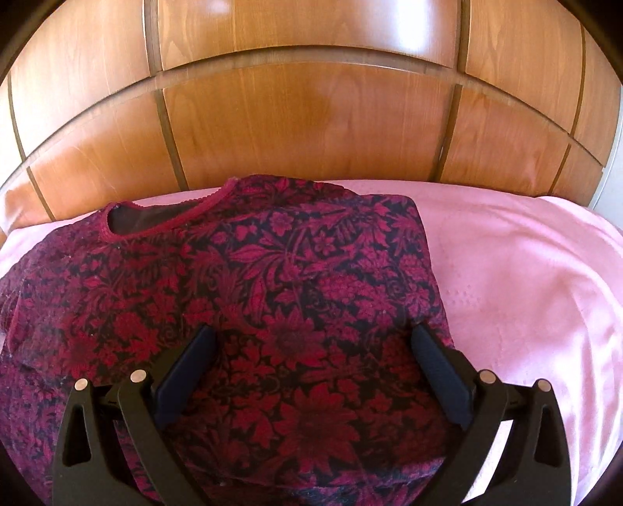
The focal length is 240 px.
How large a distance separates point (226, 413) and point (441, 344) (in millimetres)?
95

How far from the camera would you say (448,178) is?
325 mm

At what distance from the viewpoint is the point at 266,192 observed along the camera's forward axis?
0.186 metres

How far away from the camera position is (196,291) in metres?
0.119

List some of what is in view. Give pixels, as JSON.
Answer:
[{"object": "pink bed sheet", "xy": [525, 280]}]

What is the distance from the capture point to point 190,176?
0.286m

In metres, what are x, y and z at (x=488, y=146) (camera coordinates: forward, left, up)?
(0.280, -0.293, 0.188)

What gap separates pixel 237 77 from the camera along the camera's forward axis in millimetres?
203

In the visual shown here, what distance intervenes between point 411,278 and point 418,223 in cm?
3.5

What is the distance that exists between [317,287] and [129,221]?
21.0 cm

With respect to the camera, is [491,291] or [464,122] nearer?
[491,291]

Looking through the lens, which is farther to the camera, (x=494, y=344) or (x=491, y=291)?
(x=491, y=291)

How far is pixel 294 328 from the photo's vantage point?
10.9cm

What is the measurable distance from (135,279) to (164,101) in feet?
0.760

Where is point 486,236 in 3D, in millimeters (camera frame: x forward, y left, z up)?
(187, -170, 23)

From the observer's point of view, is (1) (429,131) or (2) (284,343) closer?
(2) (284,343)

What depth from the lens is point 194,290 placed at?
4.70 inches

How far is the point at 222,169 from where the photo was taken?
0.287 metres
